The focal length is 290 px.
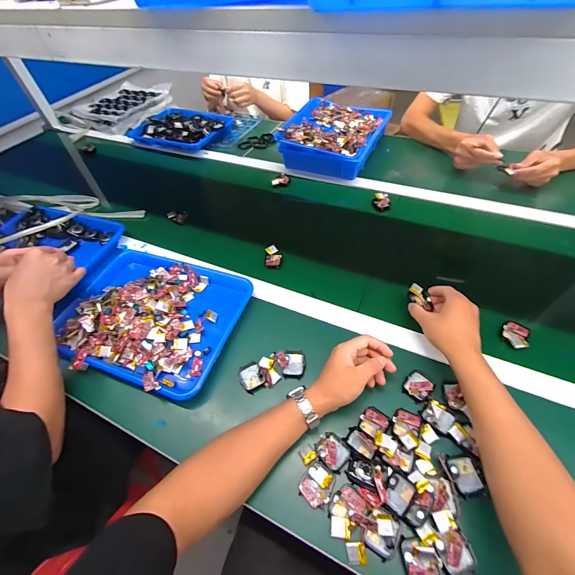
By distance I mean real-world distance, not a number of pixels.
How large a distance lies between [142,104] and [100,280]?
0.884 meters

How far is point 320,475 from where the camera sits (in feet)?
1.258

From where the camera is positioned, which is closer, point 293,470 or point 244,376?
point 293,470

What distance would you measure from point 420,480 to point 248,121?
1147 mm

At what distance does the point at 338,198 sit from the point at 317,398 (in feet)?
1.841

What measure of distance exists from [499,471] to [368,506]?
153 millimetres

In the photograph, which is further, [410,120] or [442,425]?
[410,120]

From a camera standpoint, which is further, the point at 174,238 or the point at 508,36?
the point at 174,238

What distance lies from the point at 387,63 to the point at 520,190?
2.297 feet

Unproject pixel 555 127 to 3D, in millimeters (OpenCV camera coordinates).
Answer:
(777, -463, 852)

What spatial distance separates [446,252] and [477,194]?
34.9cm

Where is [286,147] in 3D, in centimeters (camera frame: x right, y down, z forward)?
(-0.3, -38.2, 80.2)

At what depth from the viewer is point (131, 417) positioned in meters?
0.470

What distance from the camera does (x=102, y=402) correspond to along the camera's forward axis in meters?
0.488

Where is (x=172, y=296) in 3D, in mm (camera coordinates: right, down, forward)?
(-222, 17, 569)

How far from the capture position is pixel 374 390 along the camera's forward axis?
17.85 inches

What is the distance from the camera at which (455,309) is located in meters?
0.433

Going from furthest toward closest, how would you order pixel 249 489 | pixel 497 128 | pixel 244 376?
1. pixel 497 128
2. pixel 244 376
3. pixel 249 489

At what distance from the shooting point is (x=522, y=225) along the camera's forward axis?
735mm

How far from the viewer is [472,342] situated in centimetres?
40.6

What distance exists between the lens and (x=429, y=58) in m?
0.249

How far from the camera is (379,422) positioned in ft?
1.370

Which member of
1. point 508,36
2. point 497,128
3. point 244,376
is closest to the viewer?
point 508,36
